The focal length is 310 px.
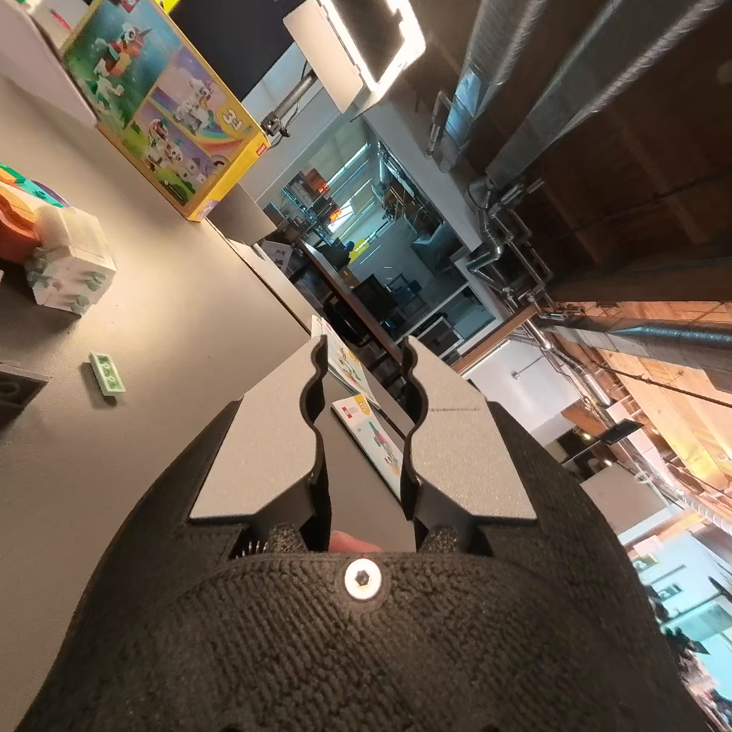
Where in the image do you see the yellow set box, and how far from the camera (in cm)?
(166, 111), 35.2 cm

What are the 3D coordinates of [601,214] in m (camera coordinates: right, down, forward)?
(2.694, -1.727, 3.509)

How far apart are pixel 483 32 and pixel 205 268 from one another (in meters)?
3.337

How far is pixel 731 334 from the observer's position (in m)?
2.319

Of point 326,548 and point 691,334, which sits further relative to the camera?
point 691,334

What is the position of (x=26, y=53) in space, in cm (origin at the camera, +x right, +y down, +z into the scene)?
(-10.2, -9.4, 9.3)

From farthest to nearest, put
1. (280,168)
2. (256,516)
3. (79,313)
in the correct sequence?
(280,168), (79,313), (256,516)

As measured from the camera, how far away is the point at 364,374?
0.598 m

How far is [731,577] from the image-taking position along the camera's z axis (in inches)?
179.40

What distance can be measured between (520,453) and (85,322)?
0.210 m

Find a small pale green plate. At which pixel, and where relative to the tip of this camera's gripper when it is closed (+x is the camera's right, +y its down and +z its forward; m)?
(107, 374), offset (-0.125, 0.018, -0.004)

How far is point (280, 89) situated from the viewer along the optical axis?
13.231 ft

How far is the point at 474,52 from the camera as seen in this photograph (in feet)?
8.334

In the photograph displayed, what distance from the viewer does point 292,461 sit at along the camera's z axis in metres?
0.075

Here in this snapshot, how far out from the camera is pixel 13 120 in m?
0.233

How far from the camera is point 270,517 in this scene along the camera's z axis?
64 mm

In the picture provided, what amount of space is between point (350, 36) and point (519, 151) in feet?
11.393

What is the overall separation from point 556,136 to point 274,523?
3560 mm

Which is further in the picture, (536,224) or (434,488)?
(536,224)
